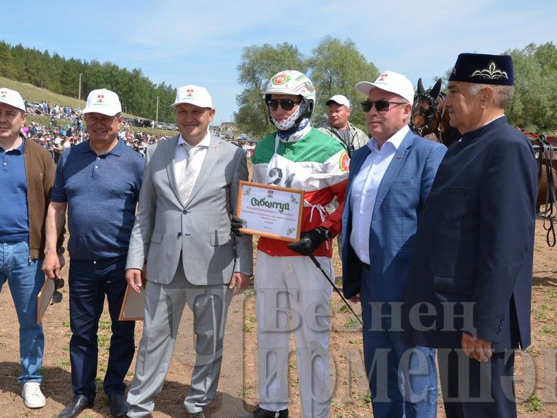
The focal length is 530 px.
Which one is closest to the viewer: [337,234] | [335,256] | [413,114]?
[337,234]

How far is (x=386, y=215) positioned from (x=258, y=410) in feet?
6.38

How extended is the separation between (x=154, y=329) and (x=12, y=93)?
2.07 meters

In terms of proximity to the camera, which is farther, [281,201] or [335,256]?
[335,256]

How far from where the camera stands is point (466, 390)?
99.8 inches

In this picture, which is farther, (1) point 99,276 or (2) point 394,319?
(1) point 99,276

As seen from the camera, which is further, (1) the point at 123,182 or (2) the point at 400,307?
(1) the point at 123,182

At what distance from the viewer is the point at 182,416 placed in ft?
13.5

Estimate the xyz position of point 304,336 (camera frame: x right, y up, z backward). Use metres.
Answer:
(0.18, -0.87, -3.66)

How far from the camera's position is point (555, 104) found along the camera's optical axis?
145ft

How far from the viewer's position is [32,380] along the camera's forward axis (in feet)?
13.9

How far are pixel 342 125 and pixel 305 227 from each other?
408 cm

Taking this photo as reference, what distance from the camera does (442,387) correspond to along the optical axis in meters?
2.73

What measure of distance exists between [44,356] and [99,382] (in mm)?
931

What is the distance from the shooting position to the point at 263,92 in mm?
3574

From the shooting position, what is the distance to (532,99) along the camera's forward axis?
43.8 meters

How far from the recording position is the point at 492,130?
2.39 meters

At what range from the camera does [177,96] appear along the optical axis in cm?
356

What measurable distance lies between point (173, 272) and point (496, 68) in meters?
2.36

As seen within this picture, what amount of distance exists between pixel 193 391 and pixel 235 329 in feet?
7.33

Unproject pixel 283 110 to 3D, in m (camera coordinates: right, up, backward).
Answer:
(0.03, 0.66, -3.62)

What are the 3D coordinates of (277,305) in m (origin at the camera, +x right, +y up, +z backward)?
(-0.01, -0.68, -3.79)

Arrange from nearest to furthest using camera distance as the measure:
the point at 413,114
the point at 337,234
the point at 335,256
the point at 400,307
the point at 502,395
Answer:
the point at 502,395
the point at 400,307
the point at 337,234
the point at 413,114
the point at 335,256
